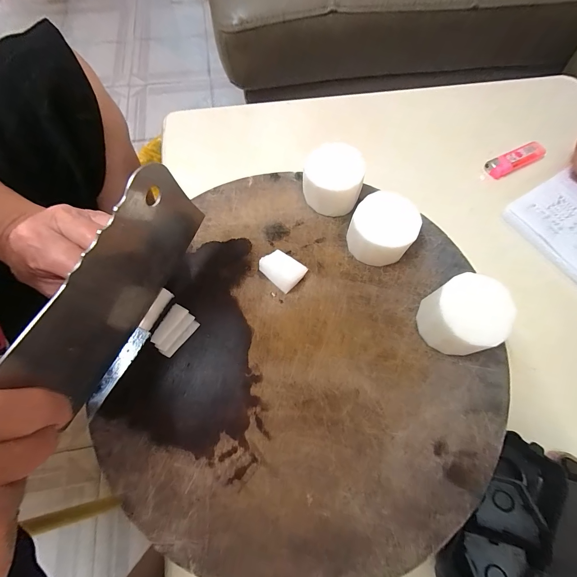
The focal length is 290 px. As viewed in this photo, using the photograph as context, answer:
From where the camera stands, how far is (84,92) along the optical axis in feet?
1.01

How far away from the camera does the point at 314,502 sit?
17.8 cm

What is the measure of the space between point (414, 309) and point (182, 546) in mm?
219

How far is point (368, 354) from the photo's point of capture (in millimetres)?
216

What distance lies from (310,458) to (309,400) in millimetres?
35

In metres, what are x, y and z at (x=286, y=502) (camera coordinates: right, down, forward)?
(-0.001, 0.133, 0.179)

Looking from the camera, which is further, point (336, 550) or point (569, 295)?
point (569, 295)

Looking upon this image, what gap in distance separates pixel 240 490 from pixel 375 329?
142mm

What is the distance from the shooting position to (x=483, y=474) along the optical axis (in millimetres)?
185

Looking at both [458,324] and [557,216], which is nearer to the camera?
[458,324]

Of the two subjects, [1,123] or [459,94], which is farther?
[459,94]

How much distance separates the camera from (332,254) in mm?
247

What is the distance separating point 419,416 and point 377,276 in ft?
0.35

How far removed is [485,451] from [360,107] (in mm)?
431

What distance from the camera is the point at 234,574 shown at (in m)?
0.16

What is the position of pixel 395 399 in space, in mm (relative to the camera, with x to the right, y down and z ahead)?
(75, 78, 202)

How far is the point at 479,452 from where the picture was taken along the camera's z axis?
189 millimetres

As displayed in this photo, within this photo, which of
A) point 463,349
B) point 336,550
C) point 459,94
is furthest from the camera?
point 459,94

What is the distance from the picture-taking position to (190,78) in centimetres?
112.7

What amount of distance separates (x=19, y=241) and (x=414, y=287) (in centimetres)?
27.8

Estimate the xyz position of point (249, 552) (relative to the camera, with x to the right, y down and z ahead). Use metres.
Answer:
(-0.023, 0.155, 0.168)

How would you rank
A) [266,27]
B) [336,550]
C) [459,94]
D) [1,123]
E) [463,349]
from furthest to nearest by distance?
1. [266,27]
2. [459,94]
3. [1,123]
4. [463,349]
5. [336,550]

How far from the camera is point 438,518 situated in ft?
0.57
